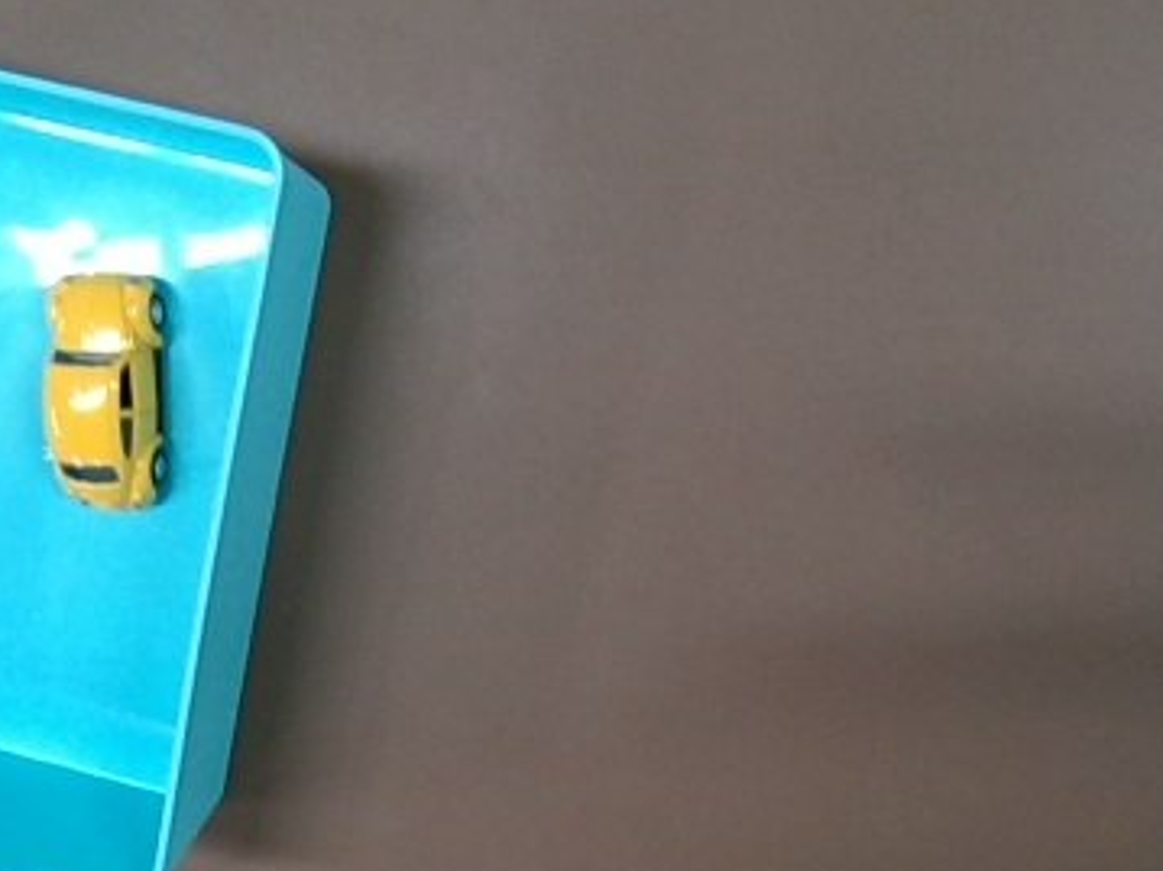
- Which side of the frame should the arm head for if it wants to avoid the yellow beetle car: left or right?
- Right
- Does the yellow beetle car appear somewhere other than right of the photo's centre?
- Yes
